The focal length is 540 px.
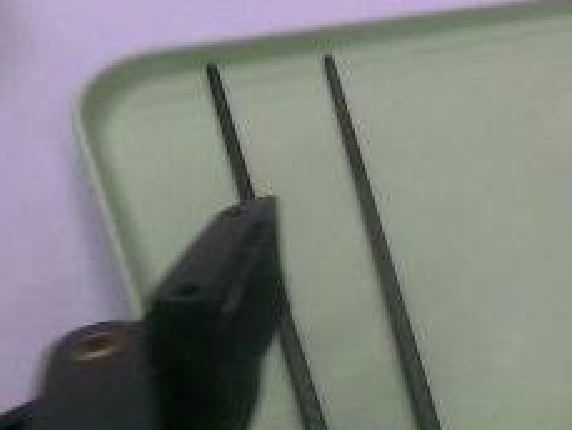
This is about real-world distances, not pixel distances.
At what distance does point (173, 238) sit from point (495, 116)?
0.15 m

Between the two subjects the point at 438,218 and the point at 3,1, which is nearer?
the point at 438,218

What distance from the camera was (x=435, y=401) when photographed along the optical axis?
151mm

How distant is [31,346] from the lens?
6.27 inches

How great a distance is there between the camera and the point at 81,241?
7.12 inches

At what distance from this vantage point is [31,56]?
9.12 inches

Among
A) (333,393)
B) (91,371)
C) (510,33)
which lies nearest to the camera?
(91,371)

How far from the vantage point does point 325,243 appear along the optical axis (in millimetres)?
183

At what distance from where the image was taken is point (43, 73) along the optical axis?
0.23 meters

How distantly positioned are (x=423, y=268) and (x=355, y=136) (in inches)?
2.53

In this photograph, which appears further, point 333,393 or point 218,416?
point 333,393

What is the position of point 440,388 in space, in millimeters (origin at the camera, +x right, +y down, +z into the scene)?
(45, 51, 153)

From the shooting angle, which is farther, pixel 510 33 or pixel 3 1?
pixel 510 33

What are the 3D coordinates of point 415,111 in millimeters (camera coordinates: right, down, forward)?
(56, -45, 227)

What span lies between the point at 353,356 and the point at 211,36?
0.16m

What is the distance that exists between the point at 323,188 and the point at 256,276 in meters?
0.12

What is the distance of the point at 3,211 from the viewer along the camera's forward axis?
186 millimetres

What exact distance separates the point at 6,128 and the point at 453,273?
6.43 inches

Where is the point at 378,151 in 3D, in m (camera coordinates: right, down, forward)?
(0.037, -0.025, 0.211)

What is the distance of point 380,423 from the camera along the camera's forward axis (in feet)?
0.48

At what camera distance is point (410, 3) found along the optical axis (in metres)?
0.29

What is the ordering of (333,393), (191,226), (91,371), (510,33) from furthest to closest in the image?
1. (510,33)
2. (191,226)
3. (333,393)
4. (91,371)

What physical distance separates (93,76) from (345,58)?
0.344 feet
